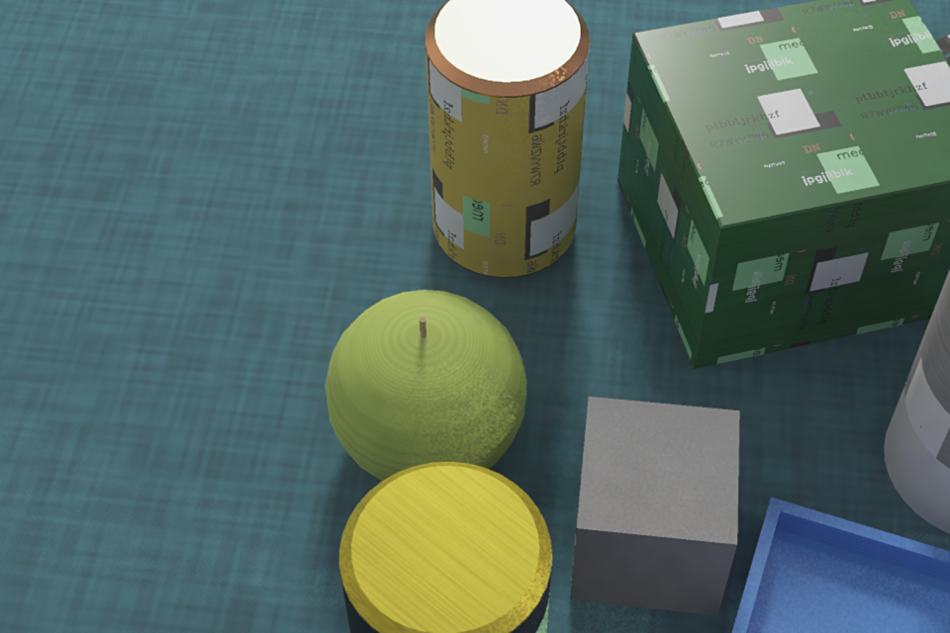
> Tell me how far into the scene the can at column 506, row 131 sits, measured from the camera. Report lengths in millimetres.
606 mm.
> the cube at column 656, row 505 how wide
Report lengths in millimetres.
57 mm or so.
